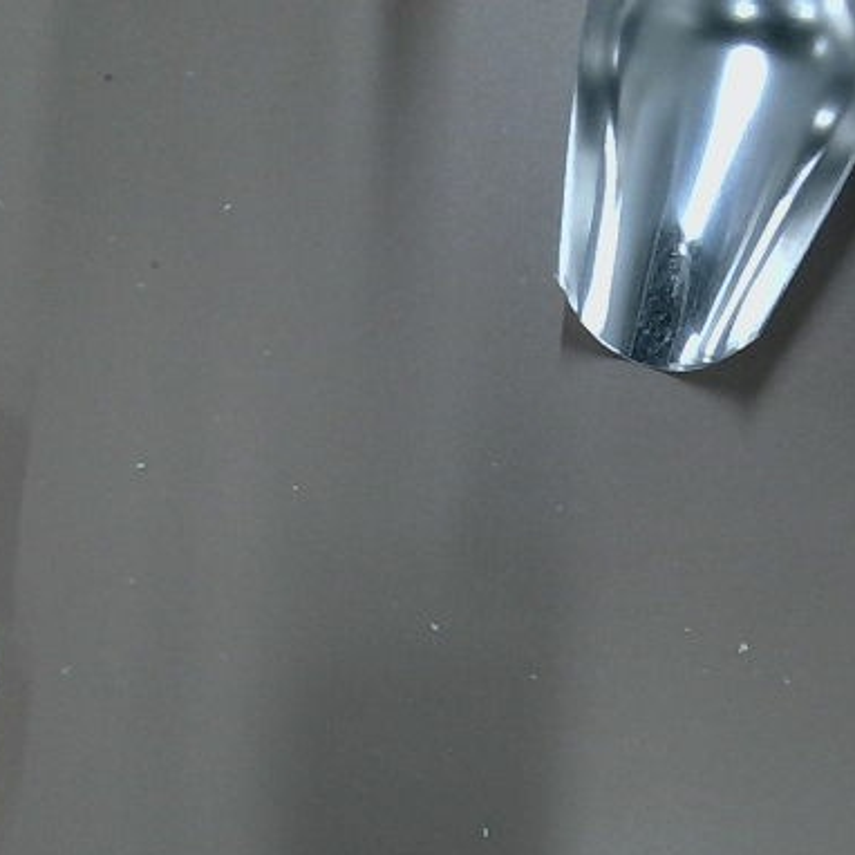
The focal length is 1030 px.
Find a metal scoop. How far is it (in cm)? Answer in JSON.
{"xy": [724, 113], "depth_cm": 33.1}
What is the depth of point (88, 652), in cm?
35.8
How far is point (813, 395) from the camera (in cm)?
34.6
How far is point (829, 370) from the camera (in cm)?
34.6
